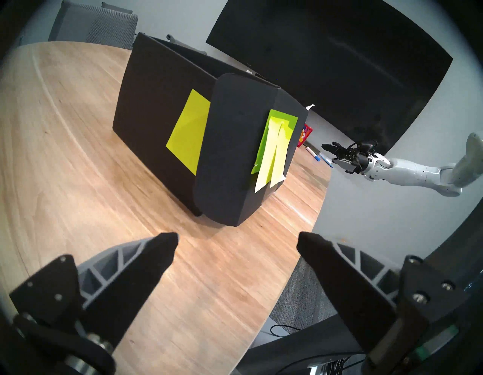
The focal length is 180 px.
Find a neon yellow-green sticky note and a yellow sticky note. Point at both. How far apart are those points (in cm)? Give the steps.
Neon yellow-green sticky note: pixel (185, 141), depth ≈ 20.4 cm
Yellow sticky note: pixel (267, 156), depth ≈ 18.9 cm
Offset in the image plane ≈ 9.2 cm
Depth offset = 20.4 - 18.9 = 1.5 cm
Total distance = √(offset in the image plane² + depth offset²) = √(9.2² + 1.5²) = 9.3 cm
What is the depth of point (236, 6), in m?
1.234
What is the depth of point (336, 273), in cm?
7.4
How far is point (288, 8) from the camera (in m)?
1.101
